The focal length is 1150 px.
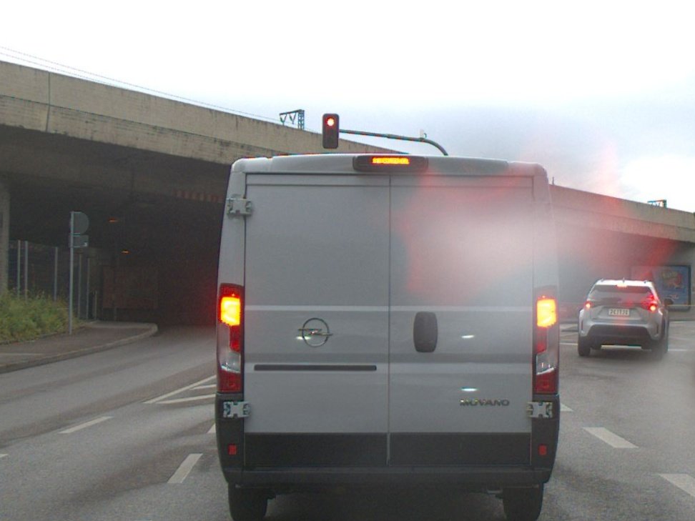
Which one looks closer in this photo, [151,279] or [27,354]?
[27,354]

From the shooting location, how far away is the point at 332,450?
21.6 feet

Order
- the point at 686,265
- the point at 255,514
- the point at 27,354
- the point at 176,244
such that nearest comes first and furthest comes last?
the point at 255,514 < the point at 27,354 < the point at 176,244 < the point at 686,265

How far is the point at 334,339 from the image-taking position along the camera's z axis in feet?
21.9

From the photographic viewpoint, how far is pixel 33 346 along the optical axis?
85.7ft

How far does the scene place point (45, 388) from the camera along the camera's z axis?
1770 centimetres

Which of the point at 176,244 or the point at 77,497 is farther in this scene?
the point at 176,244

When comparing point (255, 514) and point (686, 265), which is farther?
point (686, 265)

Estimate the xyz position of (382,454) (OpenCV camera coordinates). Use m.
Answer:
(0.20, 1.06, 6.58)

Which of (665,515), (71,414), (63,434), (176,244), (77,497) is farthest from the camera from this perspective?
(176,244)

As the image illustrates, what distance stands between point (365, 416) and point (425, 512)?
0.96 metres

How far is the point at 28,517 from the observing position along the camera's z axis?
7.73 m

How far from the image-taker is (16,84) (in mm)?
34533

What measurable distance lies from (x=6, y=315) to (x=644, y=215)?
148ft

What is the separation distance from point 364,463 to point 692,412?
8237mm

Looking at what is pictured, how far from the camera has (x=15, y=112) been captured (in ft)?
113

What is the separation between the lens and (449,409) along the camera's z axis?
261 inches

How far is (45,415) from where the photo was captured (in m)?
13.6

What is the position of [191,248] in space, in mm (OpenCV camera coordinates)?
(-9064, -665, 68423)

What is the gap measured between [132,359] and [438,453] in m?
17.8

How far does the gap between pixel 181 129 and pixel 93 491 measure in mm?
31284

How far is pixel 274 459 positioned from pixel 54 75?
30.9m

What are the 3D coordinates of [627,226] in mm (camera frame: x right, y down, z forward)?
(15530, -1788, 63302)
